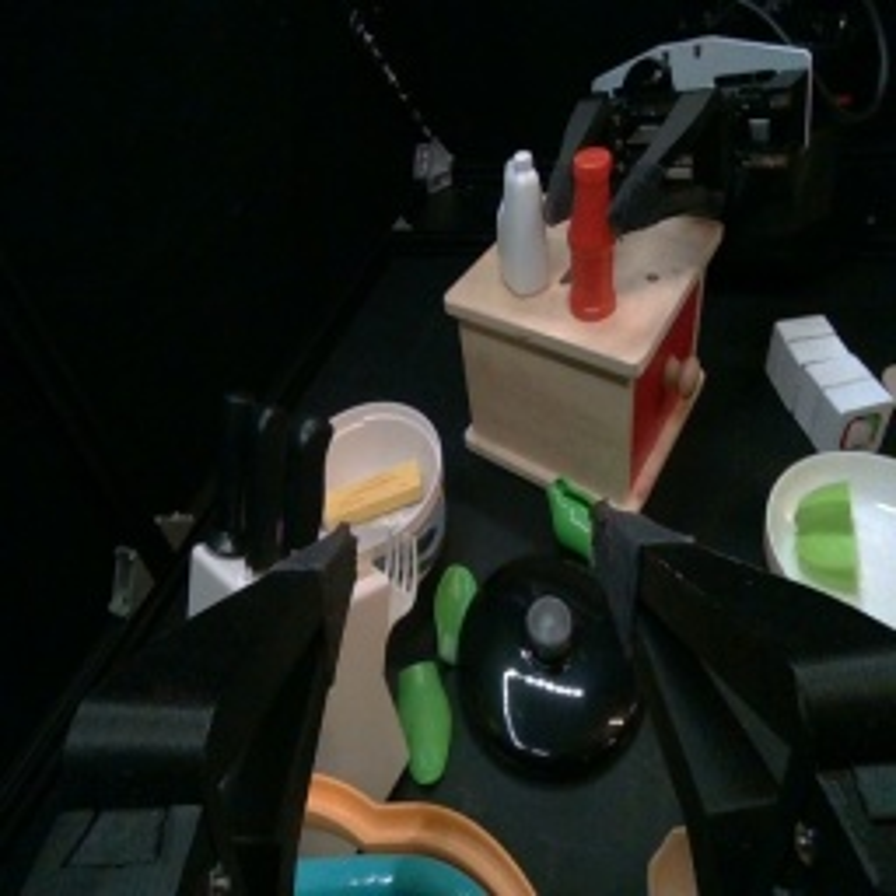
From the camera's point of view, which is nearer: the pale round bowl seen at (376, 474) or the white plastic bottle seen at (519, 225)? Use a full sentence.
Checking the pale round bowl seen at (376, 474) against the white plastic bottle seen at (519, 225), the one with less depth is the white plastic bottle.

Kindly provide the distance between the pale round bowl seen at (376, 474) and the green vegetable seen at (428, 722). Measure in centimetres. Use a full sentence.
The green vegetable seen at (428, 722) lies at a distance from the pale round bowl seen at (376, 474) of about 15.3 cm.

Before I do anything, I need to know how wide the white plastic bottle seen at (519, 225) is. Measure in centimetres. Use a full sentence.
The real-world width of the white plastic bottle seen at (519, 225) is close to 2.9 cm.

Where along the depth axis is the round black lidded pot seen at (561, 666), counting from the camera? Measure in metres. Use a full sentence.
Looking through the camera, the round black lidded pot seen at (561, 666) is about 0.313 m away.

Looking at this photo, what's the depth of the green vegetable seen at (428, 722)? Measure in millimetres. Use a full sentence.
Measured from the camera, the green vegetable seen at (428, 722) is 322 mm away.

